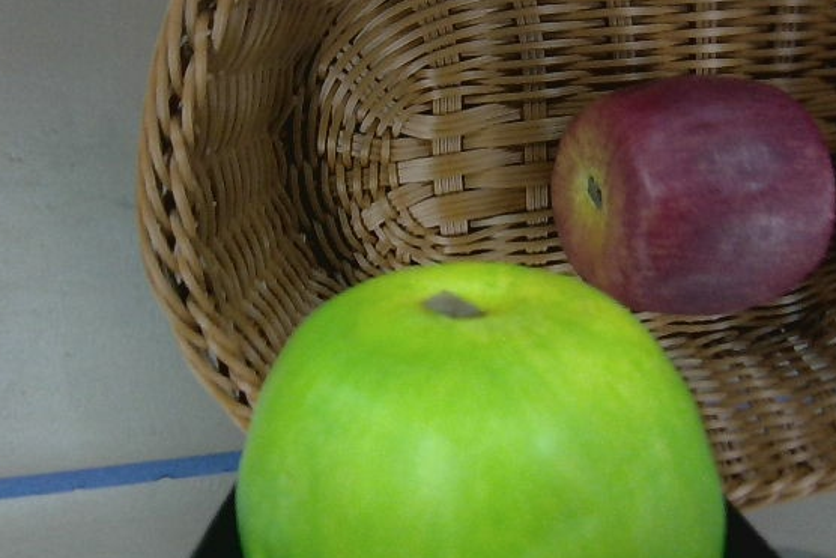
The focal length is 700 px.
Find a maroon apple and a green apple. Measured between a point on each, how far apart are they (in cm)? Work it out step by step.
Maroon apple: pixel (695, 182), depth ≈ 19.6 cm
Green apple: pixel (474, 430), depth ≈ 12.6 cm
Difference in the image plane ≈ 8.5 cm
Depth difference = 19.6 - 12.6 = 7.0 cm
Distance = √(difference in the image plane² + depth difference²) = √(8.5² + 7.0²) = 11.0 cm
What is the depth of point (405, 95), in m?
0.252
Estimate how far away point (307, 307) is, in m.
0.251
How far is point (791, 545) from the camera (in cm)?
33.9
